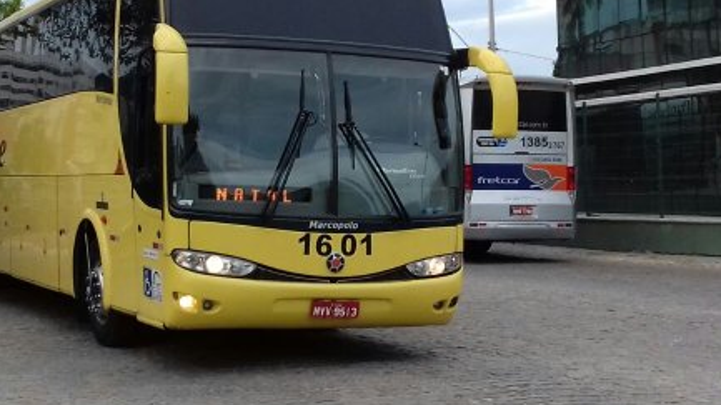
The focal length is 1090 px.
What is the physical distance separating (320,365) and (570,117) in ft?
38.7

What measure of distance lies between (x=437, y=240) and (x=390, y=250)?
1.51 ft

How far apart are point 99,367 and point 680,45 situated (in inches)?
1184

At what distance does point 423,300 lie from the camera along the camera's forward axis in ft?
27.6

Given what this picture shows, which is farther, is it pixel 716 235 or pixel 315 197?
pixel 716 235

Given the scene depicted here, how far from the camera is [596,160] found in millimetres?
21959

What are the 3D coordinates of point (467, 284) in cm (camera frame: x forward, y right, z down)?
(1531, 147, 113)

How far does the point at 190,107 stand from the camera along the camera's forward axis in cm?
794

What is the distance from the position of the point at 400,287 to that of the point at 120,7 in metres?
3.36

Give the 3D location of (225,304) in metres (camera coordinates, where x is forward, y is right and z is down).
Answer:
(7.82, -0.96, 0.73)

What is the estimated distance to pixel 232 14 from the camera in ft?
27.0

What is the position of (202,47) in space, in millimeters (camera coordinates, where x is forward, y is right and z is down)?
(8032, -1171, -1147)

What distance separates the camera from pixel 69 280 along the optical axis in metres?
10.3

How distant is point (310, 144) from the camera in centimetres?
807

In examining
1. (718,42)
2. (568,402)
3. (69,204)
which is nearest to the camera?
(568,402)

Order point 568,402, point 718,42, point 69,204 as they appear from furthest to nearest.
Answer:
point 718,42 > point 69,204 > point 568,402

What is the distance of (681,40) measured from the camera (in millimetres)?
35260

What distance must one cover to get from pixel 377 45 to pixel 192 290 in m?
2.40

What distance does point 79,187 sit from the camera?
1000 cm

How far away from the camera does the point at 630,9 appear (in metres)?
37.4

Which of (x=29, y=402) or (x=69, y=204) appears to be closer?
(x=29, y=402)

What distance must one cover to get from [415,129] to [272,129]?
1169 mm
